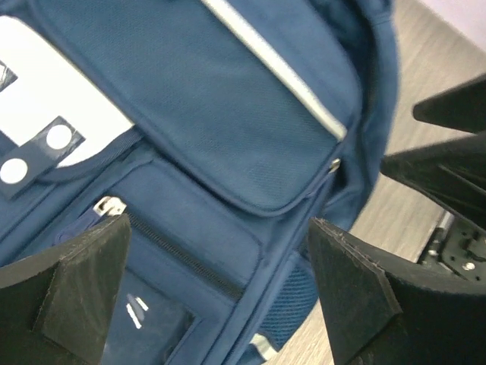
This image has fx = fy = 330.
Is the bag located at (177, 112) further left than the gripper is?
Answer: yes
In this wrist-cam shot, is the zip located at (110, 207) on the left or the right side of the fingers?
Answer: left
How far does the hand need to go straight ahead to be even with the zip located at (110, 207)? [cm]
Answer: 4cm
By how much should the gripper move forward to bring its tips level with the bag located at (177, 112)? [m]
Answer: 0.10m
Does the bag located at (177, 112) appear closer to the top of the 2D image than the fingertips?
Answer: yes
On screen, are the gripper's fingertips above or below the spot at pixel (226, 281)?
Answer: above
